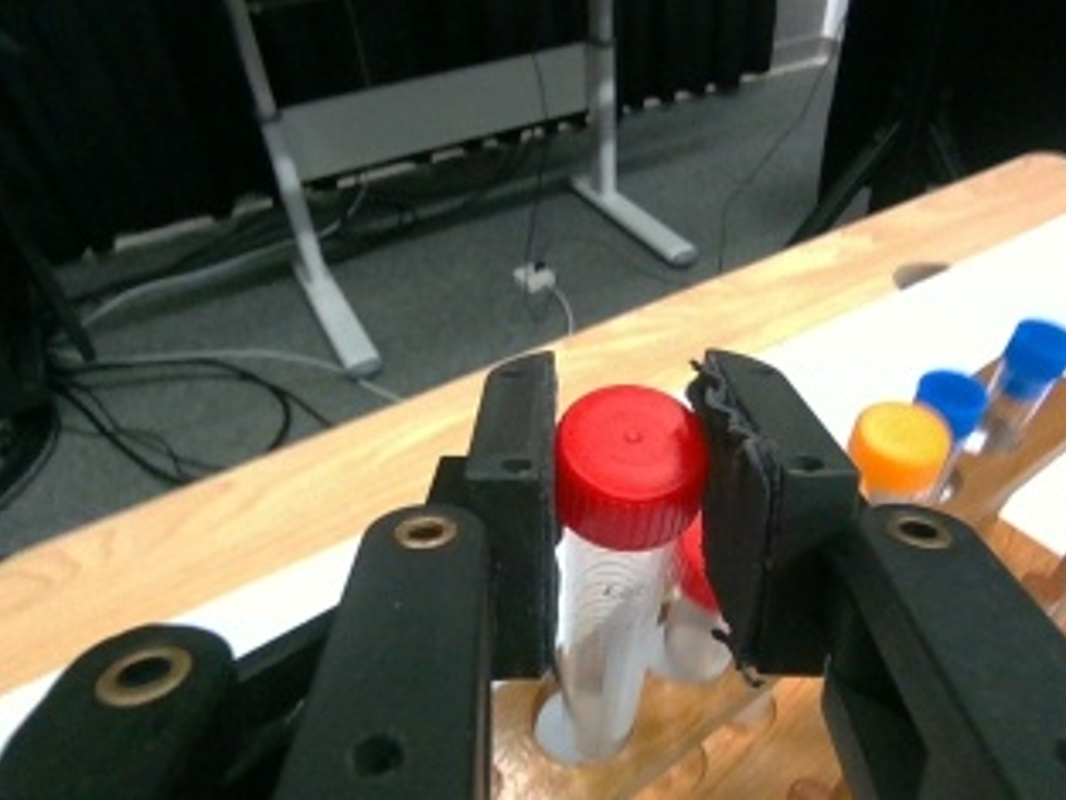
1. If the blue cap at <1043, 348> is towed to the left on screen, is it being pulled toward the red cap at <631, 457>? Format: JSON
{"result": "yes"}
2. After rotating the frame by 180°, which direction from the blue cap at <1043, 348>, right or left, would you look to find the red cap at <631, 457>? Format: JSON
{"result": "right"}
